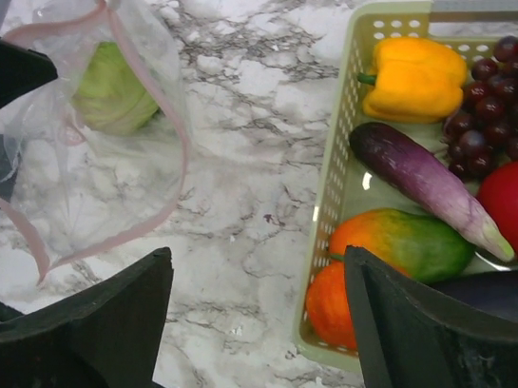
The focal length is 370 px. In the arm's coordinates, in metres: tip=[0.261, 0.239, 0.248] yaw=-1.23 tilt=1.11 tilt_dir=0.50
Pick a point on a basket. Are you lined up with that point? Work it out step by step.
Basket: pixel (350, 191)
Spot straight below the gripper: (322, 272)
Error right in the image ≈ 0.015 m
Error up in the image ≈ 0.083 m
Image right, in the arm's axes = (cos(yaw), sin(yaw)) = (cos(-1.23), sin(-1.23)) = (0.334, -0.942)
Image up, in the arm's axes = (-sin(yaw), cos(yaw)) = (0.942, 0.334)
Move = error right * image right + error up * image up = 0.015 * (0.334, -0.942) + 0.083 * (0.942, 0.334) = (0.083, 0.014) m
Goal = tip + move = (0.261, 0.239) + (0.083, 0.014) = (0.344, 0.253) m
Distance to move = sqrt(0.083^2 + 0.014^2) = 0.084 m
Lined up (within 0.02 m)? 0.084 >= 0.02, so no
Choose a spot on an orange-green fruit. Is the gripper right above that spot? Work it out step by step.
Orange-green fruit: pixel (419, 243)
Spot straight below the gripper: (322, 272)
Error right in the image ≈ 0.073 m
Error up in the image ≈ 0.022 m
Image right, in the arm's axes = (cos(yaw), sin(yaw)) = (cos(-1.23), sin(-1.23)) = (0.334, -0.942)
Image up, in the arm's axes = (-sin(yaw), cos(yaw)) = (0.942, 0.334)
Move = error right * image right + error up * image up = 0.073 * (0.334, -0.942) + 0.022 * (0.942, 0.334) = (0.045, -0.061) m
Goal = tip + move = (0.261, 0.239) + (0.045, -0.061) = (0.306, 0.178) m
Distance to move = sqrt(0.045^2 + (-0.061)^2) = 0.076 m
Lined up (within 0.02 m)? 0.076 >= 0.02, so no
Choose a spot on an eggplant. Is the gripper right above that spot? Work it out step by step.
Eggplant: pixel (383, 148)
Spot straight below the gripper: (322, 272)
Error right in the image ≈ 0.050 m
Error up in the image ≈ 0.106 m
Image right, in the arm's axes = (cos(yaw), sin(yaw)) = (cos(-1.23), sin(-1.23)) = (0.334, -0.942)
Image up, in the arm's axes = (-sin(yaw), cos(yaw)) = (0.942, 0.334)
Move = error right * image right + error up * image up = 0.050 * (0.334, -0.942) + 0.106 * (0.942, 0.334) = (0.117, -0.012) m
Goal = tip + move = (0.261, 0.239) + (0.117, -0.012) = (0.378, 0.227) m
Distance to move = sqrt(0.117^2 + (-0.012)^2) = 0.118 m
Lined up (within 0.02 m)? 0.118 >= 0.02, so no
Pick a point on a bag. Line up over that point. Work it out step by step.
Bag: pixel (96, 144)
Spot straight below the gripper: (322, 272)
Error right in the image ≈ -0.305 m
Error up in the image ≈ 0.176 m
Image right, in the arm's axes = (cos(yaw), sin(yaw)) = (cos(-1.23), sin(-1.23)) = (0.334, -0.942)
Image up, in the arm's axes = (-sin(yaw), cos(yaw)) = (0.942, 0.334)
Move = error right * image right + error up * image up = -0.305 * (0.334, -0.942) + 0.176 * (0.942, 0.334) = (0.064, 0.346) m
Goal = tip + move = (0.261, 0.239) + (0.064, 0.346) = (0.325, 0.585) m
Distance to move = sqrt(0.064^2 + 0.346^2) = 0.352 m
Lined up already (within 0.02 m)? 0.352 >= 0.02, so no
